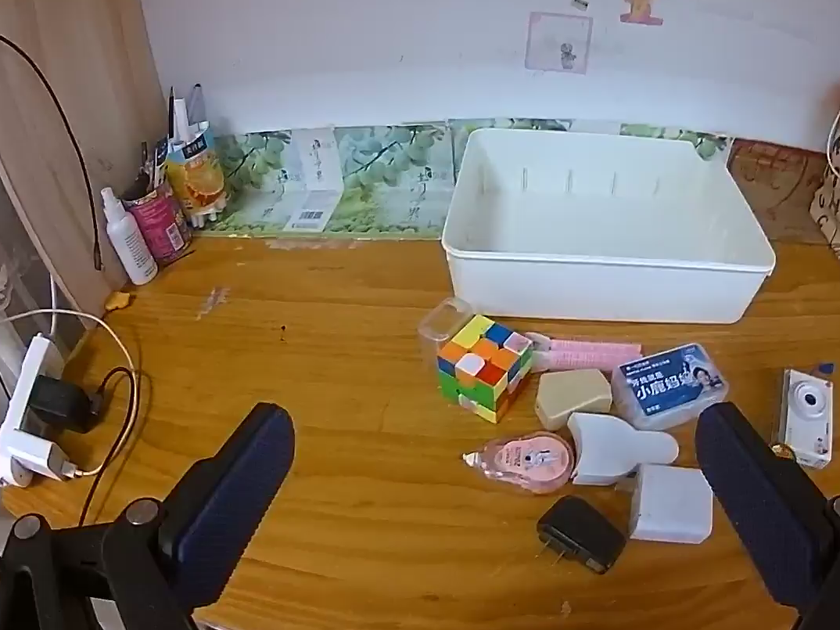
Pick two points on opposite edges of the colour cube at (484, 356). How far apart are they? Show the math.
Physical size ≈ 7.4 cm
Edges: (460, 405), (502, 324)
Size in the image = √((502 − 460)² + (405 − 324)²) = 91 px
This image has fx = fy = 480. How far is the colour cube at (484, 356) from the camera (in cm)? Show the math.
Distance = focal length × physical size / size in the image = 480 × 7.4 / 91 = 39.0 cm
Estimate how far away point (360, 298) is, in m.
0.488
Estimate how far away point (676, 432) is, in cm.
36.2
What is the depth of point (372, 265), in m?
0.526
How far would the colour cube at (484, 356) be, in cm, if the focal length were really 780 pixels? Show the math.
Distance = focal length × physical size / size in the image = 780 × 7.4 / 91 = 63.4 cm
